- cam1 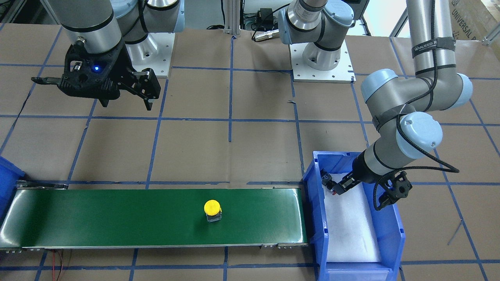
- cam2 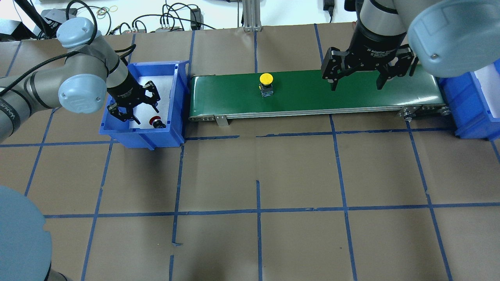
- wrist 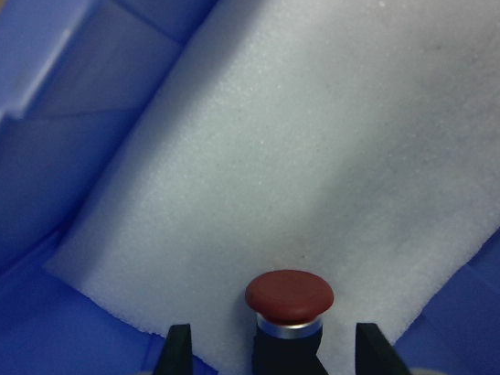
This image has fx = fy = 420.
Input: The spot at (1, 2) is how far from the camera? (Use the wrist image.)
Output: 0.204 meters
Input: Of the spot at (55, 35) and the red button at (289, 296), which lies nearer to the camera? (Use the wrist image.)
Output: The spot at (55, 35)
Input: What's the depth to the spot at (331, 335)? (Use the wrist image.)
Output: 0.218 meters
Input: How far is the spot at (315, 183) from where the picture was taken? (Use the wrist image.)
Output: 0.198 meters
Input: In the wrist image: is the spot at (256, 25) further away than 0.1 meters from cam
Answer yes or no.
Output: Yes
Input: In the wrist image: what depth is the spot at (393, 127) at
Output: 0.193 meters
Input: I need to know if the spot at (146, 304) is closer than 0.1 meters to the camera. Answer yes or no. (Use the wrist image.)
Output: No
